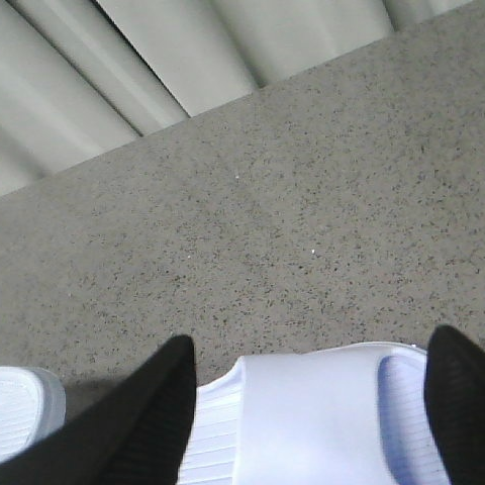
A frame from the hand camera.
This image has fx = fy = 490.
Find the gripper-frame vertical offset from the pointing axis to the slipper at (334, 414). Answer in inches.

down 4 in

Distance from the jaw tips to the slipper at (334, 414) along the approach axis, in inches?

around 5 in

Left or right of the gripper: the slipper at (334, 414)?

right

